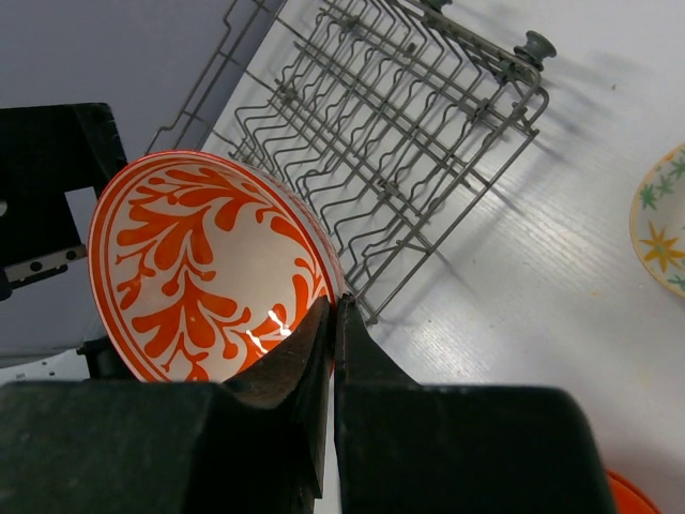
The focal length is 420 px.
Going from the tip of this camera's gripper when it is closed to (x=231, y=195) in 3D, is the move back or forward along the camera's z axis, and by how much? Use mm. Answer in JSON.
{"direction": "forward", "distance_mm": 30}

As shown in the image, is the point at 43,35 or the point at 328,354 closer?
the point at 328,354

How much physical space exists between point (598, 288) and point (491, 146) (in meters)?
0.167

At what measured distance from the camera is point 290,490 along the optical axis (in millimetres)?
65

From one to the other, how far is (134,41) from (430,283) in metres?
0.542

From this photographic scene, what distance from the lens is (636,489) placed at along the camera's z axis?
0.284 m

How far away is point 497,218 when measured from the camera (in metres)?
0.406

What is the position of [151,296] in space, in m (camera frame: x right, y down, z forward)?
(-0.090, 0.019, 0.188)

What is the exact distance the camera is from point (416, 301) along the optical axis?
44.2cm

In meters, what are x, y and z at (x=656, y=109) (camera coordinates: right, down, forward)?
(0.252, -0.119, 0.343)

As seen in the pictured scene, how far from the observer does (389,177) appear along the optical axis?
18.92 inches

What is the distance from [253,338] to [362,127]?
376 mm

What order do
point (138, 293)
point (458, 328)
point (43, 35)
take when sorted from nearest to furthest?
point (138, 293)
point (458, 328)
point (43, 35)

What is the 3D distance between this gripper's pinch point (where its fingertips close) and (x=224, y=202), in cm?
7.3

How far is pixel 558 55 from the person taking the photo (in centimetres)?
39.5

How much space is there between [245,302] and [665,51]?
0.393 m

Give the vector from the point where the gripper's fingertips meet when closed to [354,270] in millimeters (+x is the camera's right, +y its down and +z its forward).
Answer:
(10, 0, 342)

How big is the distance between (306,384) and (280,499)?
0.067 feet

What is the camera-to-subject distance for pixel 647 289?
32.9 centimetres

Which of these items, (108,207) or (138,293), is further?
(138,293)

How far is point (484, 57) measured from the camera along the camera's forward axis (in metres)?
0.372

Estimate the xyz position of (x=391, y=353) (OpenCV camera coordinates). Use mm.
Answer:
(43, 106, 451)

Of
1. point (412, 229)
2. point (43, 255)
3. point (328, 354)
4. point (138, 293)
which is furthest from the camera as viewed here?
point (412, 229)

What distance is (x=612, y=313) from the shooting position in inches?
13.40

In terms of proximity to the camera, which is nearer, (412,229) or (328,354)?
(328,354)

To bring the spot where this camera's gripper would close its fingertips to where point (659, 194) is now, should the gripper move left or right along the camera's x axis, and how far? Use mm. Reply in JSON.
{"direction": "right", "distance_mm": 222}

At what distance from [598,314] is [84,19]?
69.4cm
